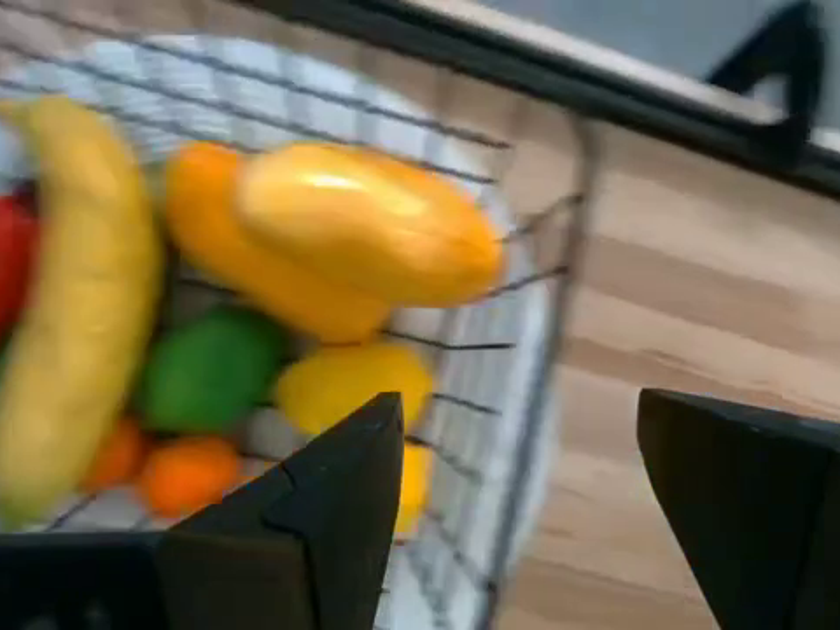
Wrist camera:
Prompt: open gripper how much for the green fruit near (212, 364)?
[a] 10.0 cm [b] 20.1 cm [c] 40.7 cm [d] 4.9 cm
Response: [d] 4.9 cm

Prompt: What is the distance between the green fruit near (212, 364) and the basket near (259, 84), measured point to point?
[a] 15.9 cm [b] 9.2 cm
Response: [a] 15.9 cm

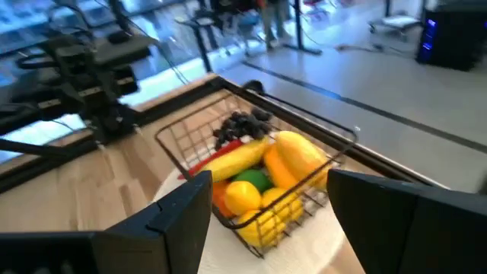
Prompt: open gripper how much for the produce near (242, 195)?
[a] 5.6 cm [b] 4.0 cm [c] 2.8 cm
Response: [a] 5.6 cm

Prompt: What is the distance between the red chili near (232, 145) and the yellow lemon near (288, 208), measured point to point?
[a] 16.8 cm [b] 31.9 cm
Response: [a] 16.8 cm

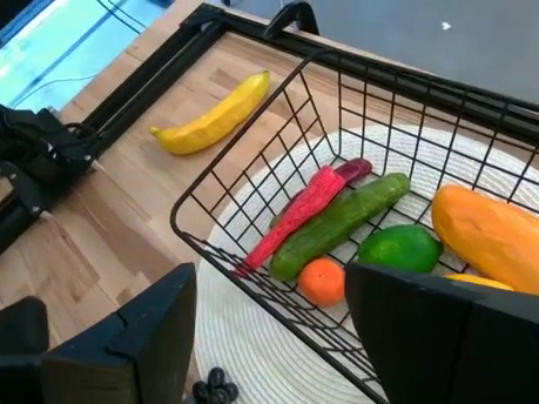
Prompt: open gripper how much for the green cucumber near (349, 211)?
[a] 14.0 cm [b] 7.1 cm [c] 3.6 cm [d] 27.6 cm
Response: [c] 3.6 cm

Prompt: What is the distance between the orange near (322, 274) and the green cucumber near (349, 211), measured point to point?
[a] 6.6 cm [b] 1.9 cm [c] 1.1 cm [d] 3.6 cm
Response: [a] 6.6 cm

